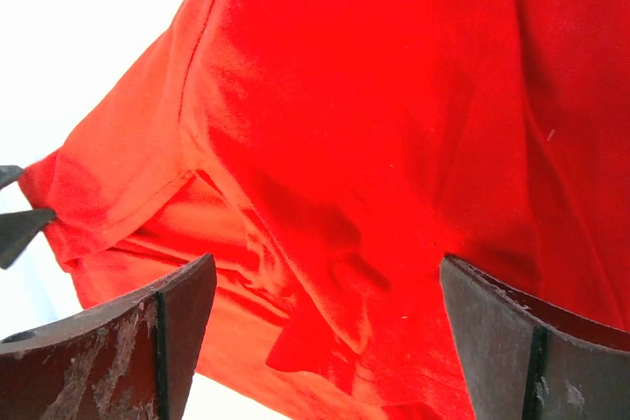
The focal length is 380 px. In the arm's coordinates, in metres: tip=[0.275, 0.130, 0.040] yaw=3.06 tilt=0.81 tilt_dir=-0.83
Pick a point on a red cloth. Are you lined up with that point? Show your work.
Red cloth: pixel (326, 140)
Going straight down, the gripper lands at: (361, 245)
Gap right in the picture ~ -0.017 m
Gap up in the picture ~ 0.045 m
Picture right, in the arm's axes = (cos(yaw), sin(yaw)) = (cos(3.06), sin(3.06)) = (-0.997, 0.082)
Picture up, in the arm's axes = (-sin(yaw), cos(yaw)) = (-0.082, -0.997)
Move = gap right * picture right + gap up * picture up = -0.017 * (-0.997, 0.082) + 0.045 * (-0.082, -0.997) = (0.013, -0.046) m
New position = tip + move = (0.275, 0.130) + (0.013, -0.046) = (0.288, 0.084) m
Distance to move = sqrt(0.013**2 + (-0.046)**2) = 0.048 m
Lined up (within 0.02 m)? 0.048 >= 0.02, so no
